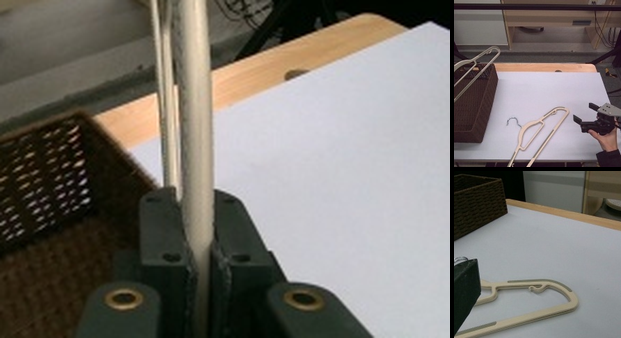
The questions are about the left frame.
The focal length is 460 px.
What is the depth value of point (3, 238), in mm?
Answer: 370 millimetres, roughly.
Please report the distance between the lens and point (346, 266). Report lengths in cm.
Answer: The camera is 42.2 centimetres from point (346, 266).
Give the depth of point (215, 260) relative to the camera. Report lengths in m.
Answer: Close to 0.085 metres.
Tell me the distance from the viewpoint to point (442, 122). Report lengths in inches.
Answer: Somewhere near 23.4 inches.
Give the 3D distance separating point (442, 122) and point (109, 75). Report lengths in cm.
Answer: They're about 132.1 centimetres apart.
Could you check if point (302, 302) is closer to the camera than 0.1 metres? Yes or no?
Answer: Yes
